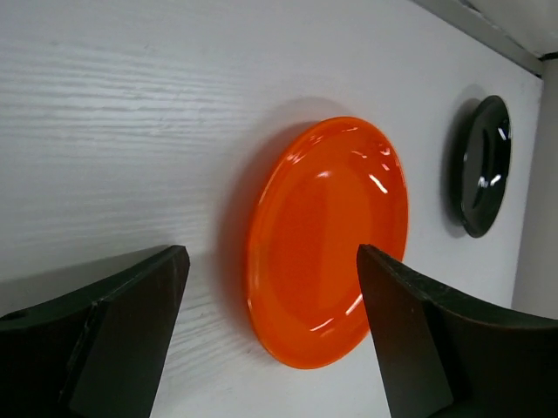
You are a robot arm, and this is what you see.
Q1. How far from the orange plate located at (326, 239) is the surface at (406, 144)? [millimeters] Digits only.
A1. 115

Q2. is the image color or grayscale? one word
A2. Color

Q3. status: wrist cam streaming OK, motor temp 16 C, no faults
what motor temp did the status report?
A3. 16 C

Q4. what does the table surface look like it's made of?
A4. pale wood or wood-look laminate

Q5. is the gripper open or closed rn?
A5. The gripper is open.

